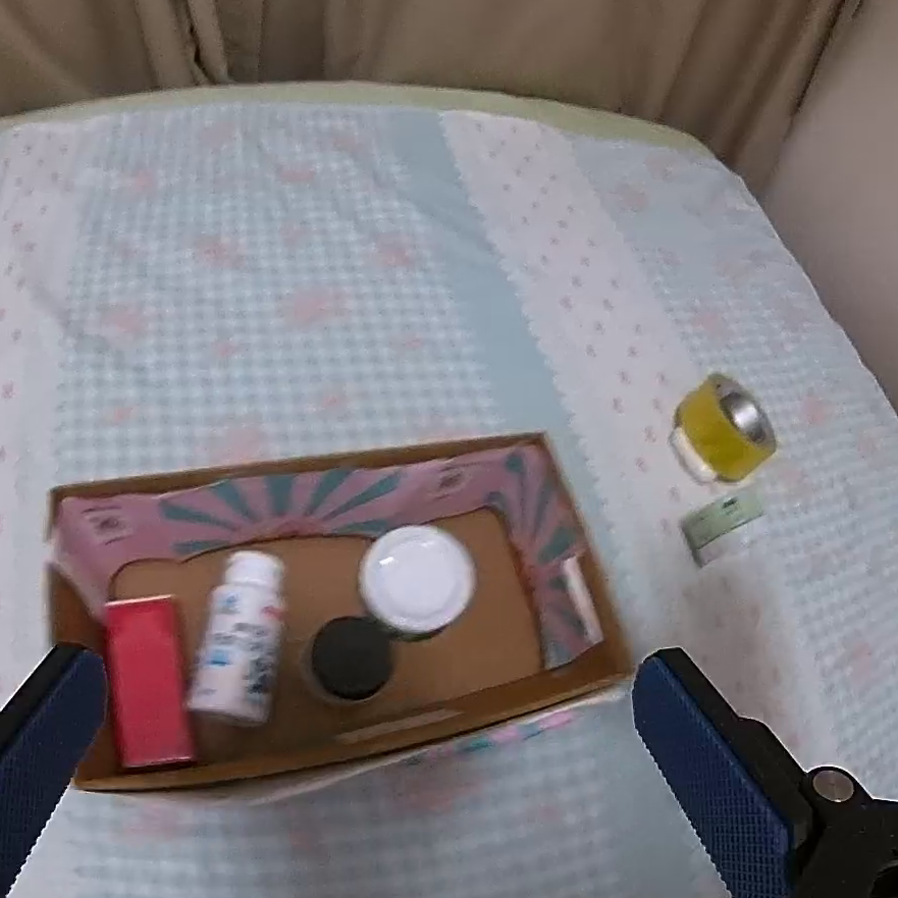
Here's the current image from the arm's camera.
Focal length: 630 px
To bring the red box at <146, 695> to the horizontal middle of the image, push it to the right.
The red box at <146, 695> lies, in relation to the yellow jar at <725, 425>, on the left side of it in the image.
In this shot, the vertical image direction of the small green-labelled jar at <722, 534> with respect to the open cardboard box at <587, 680> is up.
Horizontally in the image, the white pill bottle is, relative to the small green-labelled jar at <722, 534>, to the left.
compared to the small green-labelled jar at <722, 534>, the black-lidded jar at <350, 656> is more to the left in this shot.
Measured against the red box at <146, 695>, the open cardboard box at <587, 680> falls to the right in the image.
With the white-lidded jar at <416, 575> as the reference, the red box at <146, 695> lies to the left in the picture.
